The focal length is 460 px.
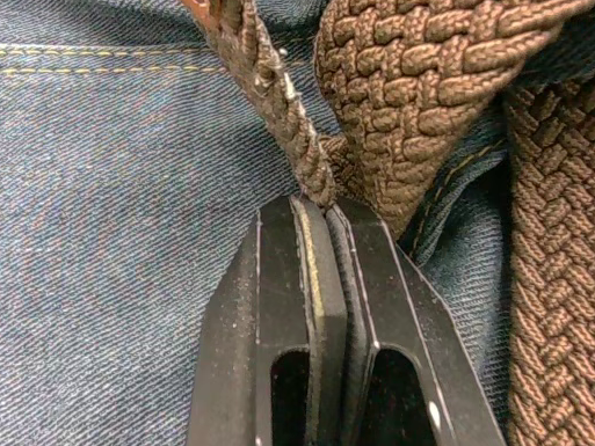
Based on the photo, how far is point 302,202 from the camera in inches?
3.18

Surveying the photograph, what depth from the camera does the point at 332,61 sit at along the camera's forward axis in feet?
0.250

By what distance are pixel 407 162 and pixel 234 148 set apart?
4.9 cm

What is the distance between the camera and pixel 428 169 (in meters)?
0.072

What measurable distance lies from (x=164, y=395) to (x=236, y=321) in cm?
3.5

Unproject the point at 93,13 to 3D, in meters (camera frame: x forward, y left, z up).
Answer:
(0.120, 0.055, 0.057)

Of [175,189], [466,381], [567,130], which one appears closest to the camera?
[466,381]

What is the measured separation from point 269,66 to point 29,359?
0.236 ft

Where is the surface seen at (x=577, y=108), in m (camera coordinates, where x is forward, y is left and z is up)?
(0.082, -0.050, 0.020)

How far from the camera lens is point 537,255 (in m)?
0.085

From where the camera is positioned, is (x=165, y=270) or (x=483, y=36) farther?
(x=165, y=270)

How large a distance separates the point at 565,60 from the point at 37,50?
0.124 metres

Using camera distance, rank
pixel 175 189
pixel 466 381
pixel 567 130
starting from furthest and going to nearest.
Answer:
pixel 175 189, pixel 567 130, pixel 466 381

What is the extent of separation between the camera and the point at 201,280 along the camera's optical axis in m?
0.095

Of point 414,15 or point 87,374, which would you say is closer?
point 414,15

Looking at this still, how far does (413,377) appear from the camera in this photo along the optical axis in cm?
5.6

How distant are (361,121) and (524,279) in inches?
1.69

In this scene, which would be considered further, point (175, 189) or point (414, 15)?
point (175, 189)

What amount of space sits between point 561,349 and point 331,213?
0.146 feet

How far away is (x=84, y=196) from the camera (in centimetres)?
10.5

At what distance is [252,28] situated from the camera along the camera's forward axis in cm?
6.1

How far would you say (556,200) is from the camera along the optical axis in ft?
0.274

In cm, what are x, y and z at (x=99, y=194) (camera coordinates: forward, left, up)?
(10.5, 4.6, 0.7)
